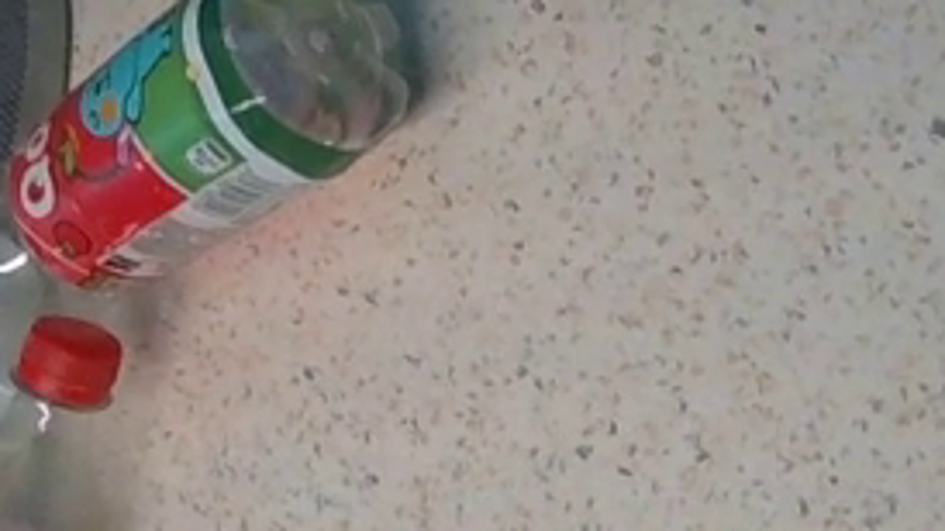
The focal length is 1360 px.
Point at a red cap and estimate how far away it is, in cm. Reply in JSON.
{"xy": [67, 363], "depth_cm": 40.4}
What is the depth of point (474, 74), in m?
0.360
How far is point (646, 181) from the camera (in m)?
0.319
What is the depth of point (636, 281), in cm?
31.8
